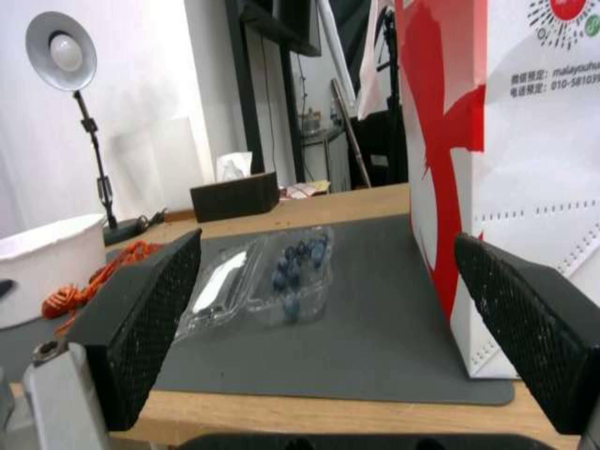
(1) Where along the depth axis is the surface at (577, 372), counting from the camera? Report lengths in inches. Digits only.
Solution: 2.7
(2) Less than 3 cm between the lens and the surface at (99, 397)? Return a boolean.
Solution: false
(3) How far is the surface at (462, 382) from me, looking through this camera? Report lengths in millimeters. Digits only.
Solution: 226
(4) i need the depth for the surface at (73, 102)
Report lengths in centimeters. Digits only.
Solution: 101.3
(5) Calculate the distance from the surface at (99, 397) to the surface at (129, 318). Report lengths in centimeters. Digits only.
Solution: 1.5
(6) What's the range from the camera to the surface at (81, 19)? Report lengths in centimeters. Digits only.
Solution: 93.9
